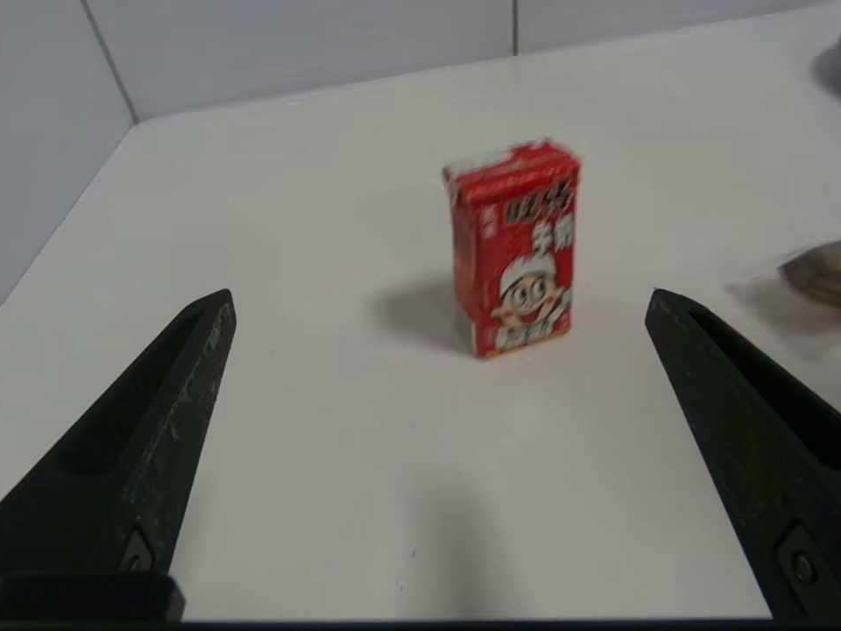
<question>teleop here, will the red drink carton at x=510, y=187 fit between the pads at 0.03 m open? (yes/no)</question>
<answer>No</answer>
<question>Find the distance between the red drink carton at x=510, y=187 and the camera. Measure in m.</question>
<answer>The red drink carton at x=510, y=187 sits about 0.211 m away.</answer>
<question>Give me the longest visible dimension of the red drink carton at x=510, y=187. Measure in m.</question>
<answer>That's around 0.088 m.</answer>
